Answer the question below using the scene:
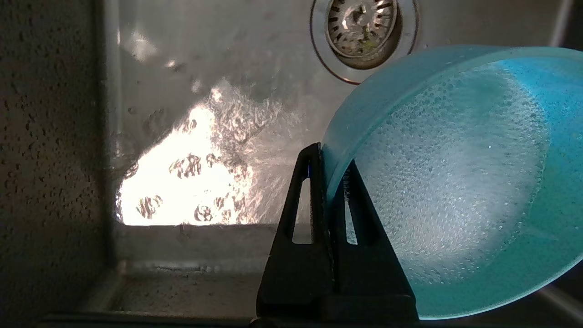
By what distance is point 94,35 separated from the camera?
0.23m

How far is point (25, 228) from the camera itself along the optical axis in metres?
0.17

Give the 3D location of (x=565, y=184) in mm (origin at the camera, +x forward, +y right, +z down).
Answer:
(125, 116, 7)

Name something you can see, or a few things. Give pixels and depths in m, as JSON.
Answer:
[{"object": "teal bowl", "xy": [455, 182], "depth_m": 0.145}]

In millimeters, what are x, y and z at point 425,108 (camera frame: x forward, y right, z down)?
(131, 59, -26)

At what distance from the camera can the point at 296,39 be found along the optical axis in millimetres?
277

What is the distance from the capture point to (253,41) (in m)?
0.27

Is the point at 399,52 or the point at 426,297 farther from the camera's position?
the point at 399,52

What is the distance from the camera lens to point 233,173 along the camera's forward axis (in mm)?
296

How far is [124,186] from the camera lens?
0.880ft

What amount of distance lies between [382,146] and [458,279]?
70 millimetres

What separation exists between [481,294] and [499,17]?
309mm

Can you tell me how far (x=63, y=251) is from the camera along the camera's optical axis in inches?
7.96

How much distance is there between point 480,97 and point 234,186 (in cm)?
22.7

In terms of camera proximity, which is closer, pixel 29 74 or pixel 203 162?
pixel 29 74

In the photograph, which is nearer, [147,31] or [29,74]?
[29,74]

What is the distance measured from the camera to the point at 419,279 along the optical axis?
137 mm

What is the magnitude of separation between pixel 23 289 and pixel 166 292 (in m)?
0.13
